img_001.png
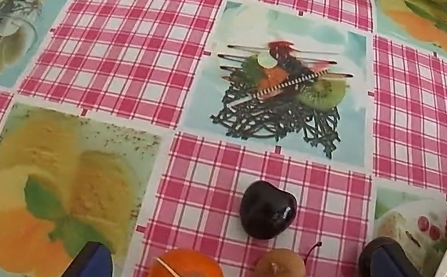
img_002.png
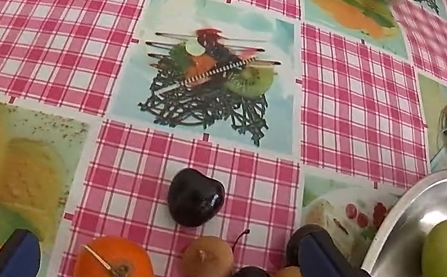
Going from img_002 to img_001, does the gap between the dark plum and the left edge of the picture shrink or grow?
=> grow
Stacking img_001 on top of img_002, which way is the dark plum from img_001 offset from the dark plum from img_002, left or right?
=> right
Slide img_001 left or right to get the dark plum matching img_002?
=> left
